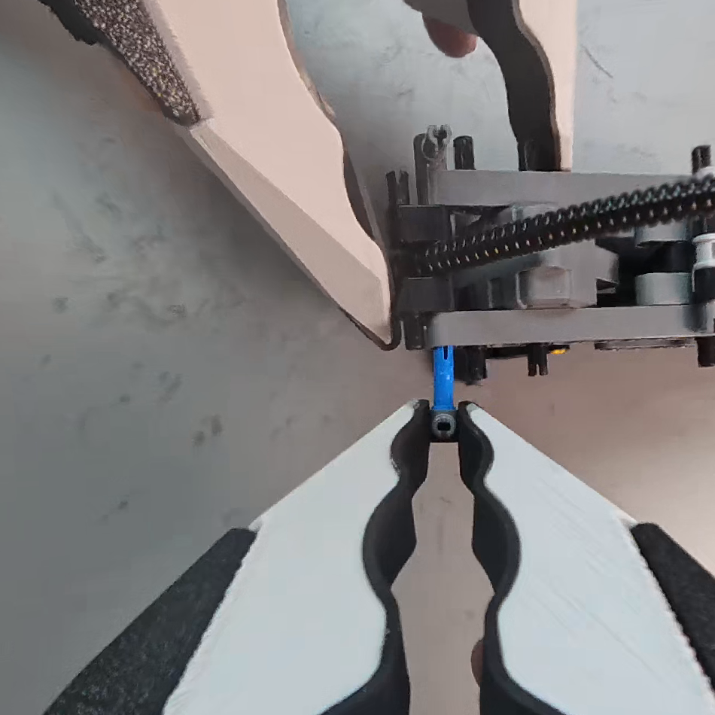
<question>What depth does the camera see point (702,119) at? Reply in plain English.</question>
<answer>21.0cm from the camera.</answer>
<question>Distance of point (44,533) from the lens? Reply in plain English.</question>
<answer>18.6cm.</answer>
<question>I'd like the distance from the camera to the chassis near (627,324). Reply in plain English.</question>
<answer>Its depth is about 14.7cm.</answer>
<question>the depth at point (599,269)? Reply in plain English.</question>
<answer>Its depth is about 15.1cm.</answer>
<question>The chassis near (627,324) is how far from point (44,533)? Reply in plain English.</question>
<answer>I'd say 17.3cm.</answer>
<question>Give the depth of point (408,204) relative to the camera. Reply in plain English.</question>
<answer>Looks like 14.6cm.</answer>
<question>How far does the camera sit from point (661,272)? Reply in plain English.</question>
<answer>Estimated at 15.8cm.</answer>
